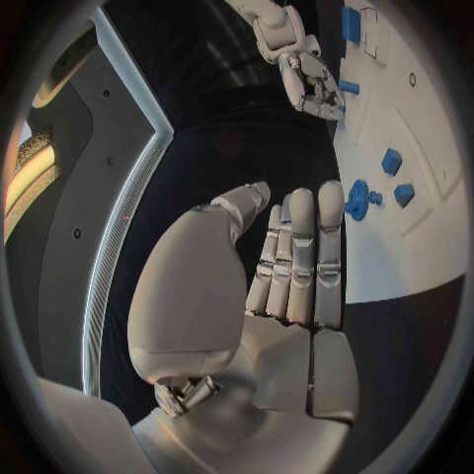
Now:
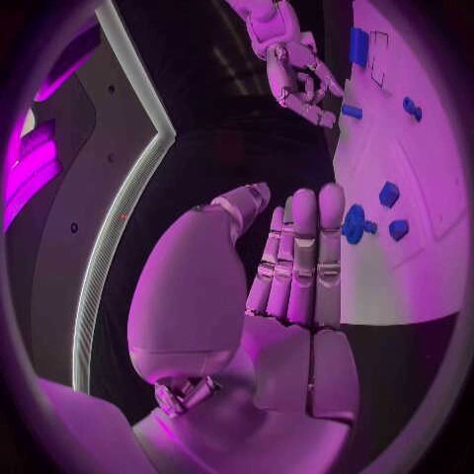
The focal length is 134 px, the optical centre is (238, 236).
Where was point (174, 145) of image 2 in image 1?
[172, 143]
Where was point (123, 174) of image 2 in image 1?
[123, 176]
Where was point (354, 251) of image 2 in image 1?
[359, 227]
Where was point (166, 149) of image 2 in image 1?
[165, 147]
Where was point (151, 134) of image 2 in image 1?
[149, 134]
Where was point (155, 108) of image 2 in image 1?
[152, 107]
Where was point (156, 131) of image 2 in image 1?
[154, 130]
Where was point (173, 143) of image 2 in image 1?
[171, 141]
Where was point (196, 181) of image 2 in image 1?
[196, 175]
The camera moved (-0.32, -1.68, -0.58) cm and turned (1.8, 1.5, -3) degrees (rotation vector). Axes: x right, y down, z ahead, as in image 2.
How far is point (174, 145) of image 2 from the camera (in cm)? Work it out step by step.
Same point in image 1: (172, 143)
Lens distortion: too large to triangulate
Estimated depth ~ 125.1 cm
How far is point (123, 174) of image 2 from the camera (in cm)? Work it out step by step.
Same point in image 1: (123, 176)
Lens distortion: too large to triangulate
Estimated depth ~ 100.8 cm
